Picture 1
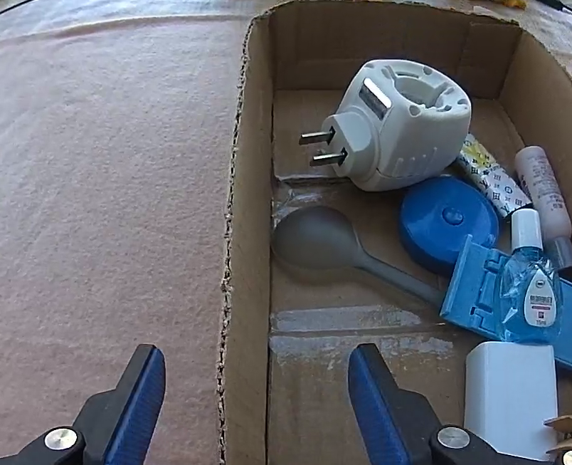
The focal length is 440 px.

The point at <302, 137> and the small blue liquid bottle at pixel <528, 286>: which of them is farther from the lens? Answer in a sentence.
I'd go with the point at <302, 137>.

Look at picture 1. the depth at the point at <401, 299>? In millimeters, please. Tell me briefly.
Somewhere near 187 mm.

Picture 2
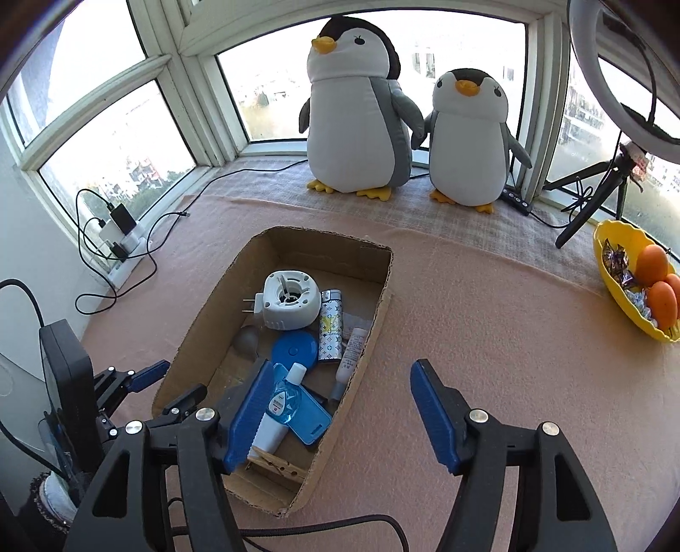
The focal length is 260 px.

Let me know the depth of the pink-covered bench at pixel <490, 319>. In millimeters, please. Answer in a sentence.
The depth is 258 mm.

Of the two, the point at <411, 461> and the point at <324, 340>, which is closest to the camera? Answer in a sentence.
The point at <411, 461> is closer to the camera.

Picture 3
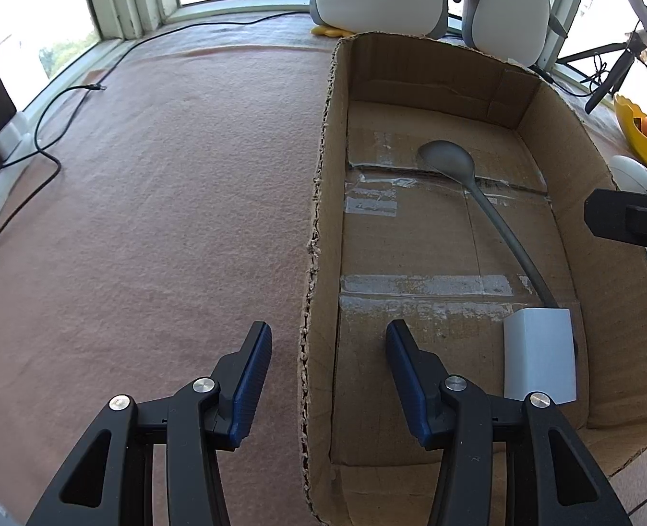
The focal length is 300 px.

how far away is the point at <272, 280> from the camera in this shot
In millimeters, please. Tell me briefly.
146 mm or so.

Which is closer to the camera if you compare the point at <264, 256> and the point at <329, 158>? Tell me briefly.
Looks like the point at <329, 158>.

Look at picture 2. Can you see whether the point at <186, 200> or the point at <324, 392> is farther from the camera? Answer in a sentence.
I think the point at <186, 200>.

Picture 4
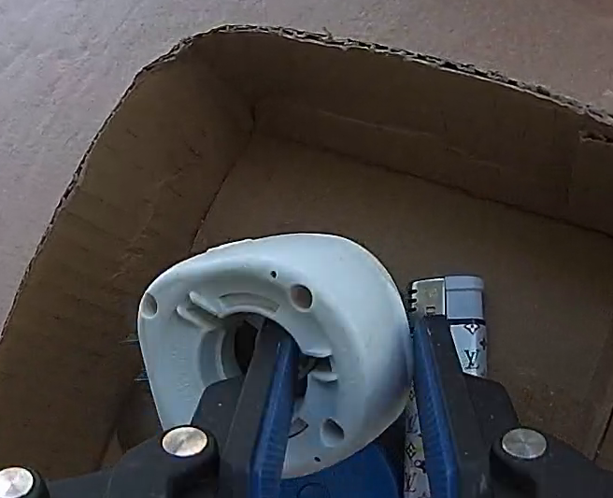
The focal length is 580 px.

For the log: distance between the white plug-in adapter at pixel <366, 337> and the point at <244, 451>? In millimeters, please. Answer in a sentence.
It comes to 37 mm.

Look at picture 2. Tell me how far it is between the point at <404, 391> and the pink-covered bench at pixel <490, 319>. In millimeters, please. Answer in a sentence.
They're about 125 mm apart.

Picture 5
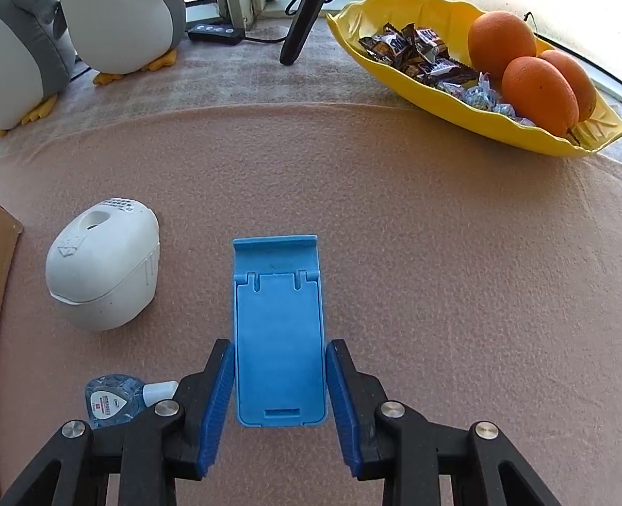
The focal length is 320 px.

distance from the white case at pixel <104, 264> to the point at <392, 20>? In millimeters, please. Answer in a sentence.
I'd say 313 mm.

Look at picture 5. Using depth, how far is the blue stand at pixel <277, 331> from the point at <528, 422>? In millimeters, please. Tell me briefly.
158 mm

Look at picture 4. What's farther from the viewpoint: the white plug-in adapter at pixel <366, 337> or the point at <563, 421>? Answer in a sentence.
The point at <563, 421> is more distant.

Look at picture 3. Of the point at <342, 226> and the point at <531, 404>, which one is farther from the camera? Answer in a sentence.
My answer is the point at <342, 226>.

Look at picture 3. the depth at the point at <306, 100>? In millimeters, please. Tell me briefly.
Somewhere near 215 mm.

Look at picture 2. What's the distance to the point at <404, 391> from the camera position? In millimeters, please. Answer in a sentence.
That's 235 mm.

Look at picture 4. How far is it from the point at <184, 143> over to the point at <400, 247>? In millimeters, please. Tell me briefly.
~82 mm

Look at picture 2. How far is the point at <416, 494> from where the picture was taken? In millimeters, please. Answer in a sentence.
That's 178 mm.

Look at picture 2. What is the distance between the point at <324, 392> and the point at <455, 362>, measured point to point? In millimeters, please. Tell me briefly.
Roughly 134 mm.

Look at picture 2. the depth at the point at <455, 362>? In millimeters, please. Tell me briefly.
241 mm from the camera.

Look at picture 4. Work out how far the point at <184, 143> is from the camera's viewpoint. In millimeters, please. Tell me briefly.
Estimated at 195 mm.

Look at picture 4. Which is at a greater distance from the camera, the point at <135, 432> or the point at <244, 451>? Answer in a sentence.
The point at <135, 432> is deeper.

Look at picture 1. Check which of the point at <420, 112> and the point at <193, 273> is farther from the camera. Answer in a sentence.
My answer is the point at <193, 273>.

